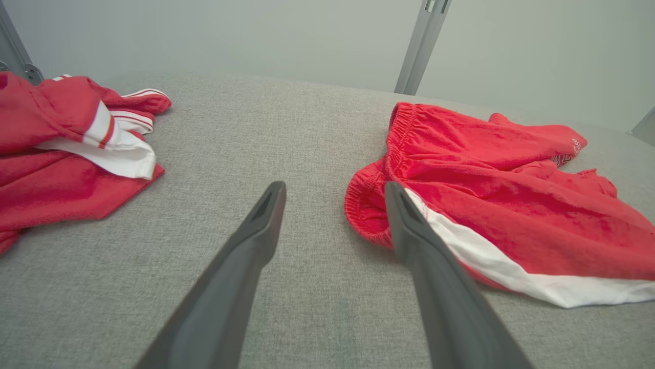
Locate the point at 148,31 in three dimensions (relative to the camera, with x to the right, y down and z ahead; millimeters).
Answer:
(-432, -344, 582)

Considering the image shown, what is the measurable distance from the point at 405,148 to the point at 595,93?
41.27 inches

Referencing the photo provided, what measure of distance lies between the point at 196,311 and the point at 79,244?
6.27 inches

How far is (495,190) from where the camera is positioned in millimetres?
188

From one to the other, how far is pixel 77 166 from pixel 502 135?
0.358 meters

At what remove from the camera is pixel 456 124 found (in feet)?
0.821

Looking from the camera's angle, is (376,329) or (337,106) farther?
(337,106)

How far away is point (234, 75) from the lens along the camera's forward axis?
0.380 m

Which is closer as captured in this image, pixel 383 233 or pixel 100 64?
pixel 383 233

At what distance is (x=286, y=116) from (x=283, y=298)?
0.203m

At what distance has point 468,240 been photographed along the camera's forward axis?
0.511 feet

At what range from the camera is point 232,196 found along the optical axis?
0.193m

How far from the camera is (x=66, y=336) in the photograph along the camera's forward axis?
0.118m

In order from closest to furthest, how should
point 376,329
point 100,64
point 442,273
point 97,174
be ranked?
point 442,273
point 376,329
point 97,174
point 100,64

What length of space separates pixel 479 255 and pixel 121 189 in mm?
245

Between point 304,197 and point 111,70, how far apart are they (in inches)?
29.47

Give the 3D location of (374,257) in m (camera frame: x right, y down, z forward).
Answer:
(0.032, 0.057, 0.173)

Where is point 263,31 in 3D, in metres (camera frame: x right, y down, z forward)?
(-0.159, -0.353, 0.611)

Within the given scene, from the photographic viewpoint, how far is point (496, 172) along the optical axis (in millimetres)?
189

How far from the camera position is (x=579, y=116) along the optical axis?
2.809 feet

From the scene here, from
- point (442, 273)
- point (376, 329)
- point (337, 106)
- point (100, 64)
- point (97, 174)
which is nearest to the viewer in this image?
point (442, 273)

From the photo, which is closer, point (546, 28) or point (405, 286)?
point (405, 286)

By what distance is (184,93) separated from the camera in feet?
1.023
